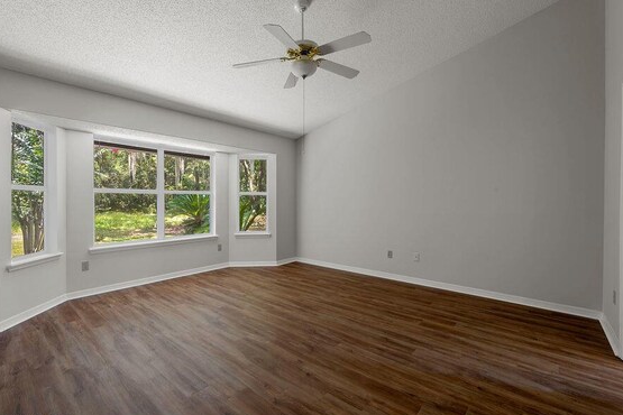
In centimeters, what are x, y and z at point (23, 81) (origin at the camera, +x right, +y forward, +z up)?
(-288, 271, 126)

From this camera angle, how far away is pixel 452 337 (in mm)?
2683

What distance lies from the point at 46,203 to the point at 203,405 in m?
3.28

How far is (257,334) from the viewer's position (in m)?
2.66

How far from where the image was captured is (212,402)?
1741 millimetres

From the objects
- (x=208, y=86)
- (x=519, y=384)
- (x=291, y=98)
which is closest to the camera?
(x=519, y=384)

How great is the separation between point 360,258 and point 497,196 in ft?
7.26

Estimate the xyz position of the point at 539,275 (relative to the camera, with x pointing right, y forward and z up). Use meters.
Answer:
(2.62, 3.47, -0.78)

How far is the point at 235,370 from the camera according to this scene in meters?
2.07

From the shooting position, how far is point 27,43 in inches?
92.4

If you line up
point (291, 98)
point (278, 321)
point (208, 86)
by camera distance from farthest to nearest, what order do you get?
point (291, 98)
point (208, 86)
point (278, 321)

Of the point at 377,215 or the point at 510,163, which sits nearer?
the point at 510,163

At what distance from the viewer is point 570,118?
326 centimetres

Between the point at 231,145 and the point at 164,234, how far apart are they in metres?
1.85

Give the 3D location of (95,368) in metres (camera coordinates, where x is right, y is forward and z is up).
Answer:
(-1.59, 2.06, -1.18)

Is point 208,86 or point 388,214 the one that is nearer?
point 208,86

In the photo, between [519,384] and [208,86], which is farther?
[208,86]

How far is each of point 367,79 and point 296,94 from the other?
3.37ft

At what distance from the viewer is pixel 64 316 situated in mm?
2980

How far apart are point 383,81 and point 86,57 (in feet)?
11.9

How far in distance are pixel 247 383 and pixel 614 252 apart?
323 centimetres

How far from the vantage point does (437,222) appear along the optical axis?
13.8ft

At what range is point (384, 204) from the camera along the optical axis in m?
4.73
